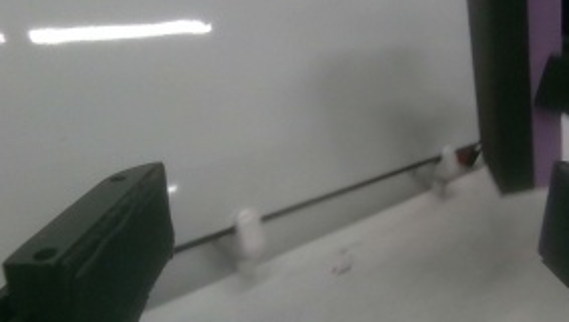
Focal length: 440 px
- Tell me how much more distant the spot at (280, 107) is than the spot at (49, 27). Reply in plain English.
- My estimate is 2.3 in.
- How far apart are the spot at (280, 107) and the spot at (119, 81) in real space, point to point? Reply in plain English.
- I'd say 3.1 in.
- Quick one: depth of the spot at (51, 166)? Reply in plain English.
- 6.5 in, roughly.
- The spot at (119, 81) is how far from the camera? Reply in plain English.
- The spot at (119, 81) sits about 7.1 in away.
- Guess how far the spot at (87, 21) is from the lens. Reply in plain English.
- 6.8 in.
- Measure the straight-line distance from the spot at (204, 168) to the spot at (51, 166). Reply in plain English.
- 2.4 in or so.
